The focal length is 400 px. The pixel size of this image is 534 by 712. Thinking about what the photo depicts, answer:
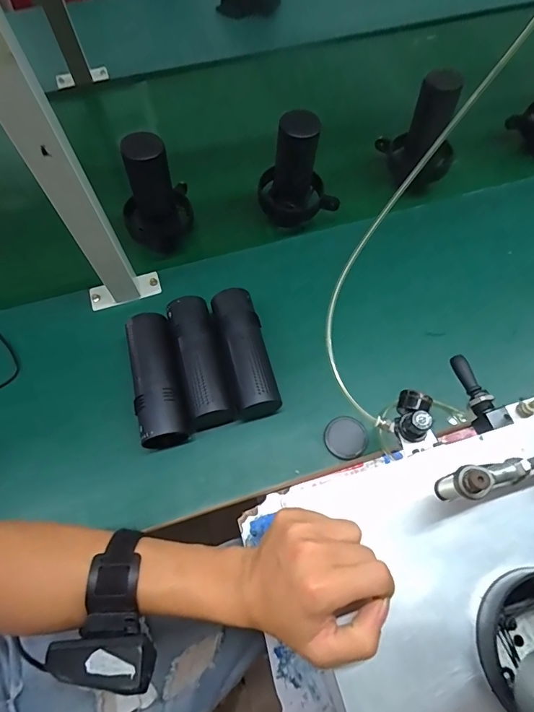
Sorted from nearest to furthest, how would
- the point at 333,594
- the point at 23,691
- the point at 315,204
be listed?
the point at 333,594 < the point at 23,691 < the point at 315,204

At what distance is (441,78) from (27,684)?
0.83 m

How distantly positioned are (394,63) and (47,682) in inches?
56.08

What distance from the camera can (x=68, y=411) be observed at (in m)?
0.50

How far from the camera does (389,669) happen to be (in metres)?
0.28

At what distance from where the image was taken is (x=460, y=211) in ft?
2.07

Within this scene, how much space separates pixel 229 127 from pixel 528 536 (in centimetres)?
109.0

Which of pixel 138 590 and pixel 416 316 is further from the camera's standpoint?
pixel 416 316

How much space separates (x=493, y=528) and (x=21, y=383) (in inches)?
21.74

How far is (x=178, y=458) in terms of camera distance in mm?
494

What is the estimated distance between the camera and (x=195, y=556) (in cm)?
31.8

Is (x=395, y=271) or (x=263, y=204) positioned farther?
(x=263, y=204)

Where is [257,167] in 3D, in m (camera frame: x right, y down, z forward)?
(-0.018, -0.353, 0.749)

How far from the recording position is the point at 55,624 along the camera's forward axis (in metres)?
0.29

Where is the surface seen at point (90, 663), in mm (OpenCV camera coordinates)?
(-119, 208, 271)

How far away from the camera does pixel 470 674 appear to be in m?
0.27

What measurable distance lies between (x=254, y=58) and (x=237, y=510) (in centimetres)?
103.9

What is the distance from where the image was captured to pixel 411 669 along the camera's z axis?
0.28 metres

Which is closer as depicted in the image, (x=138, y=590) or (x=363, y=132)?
(x=138, y=590)

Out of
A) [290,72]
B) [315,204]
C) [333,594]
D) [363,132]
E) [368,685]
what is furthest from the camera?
[363,132]

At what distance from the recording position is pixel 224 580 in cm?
30.1

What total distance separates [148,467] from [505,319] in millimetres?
524

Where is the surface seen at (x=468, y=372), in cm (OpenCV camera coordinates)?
(22.1, 1.9, 44.0)
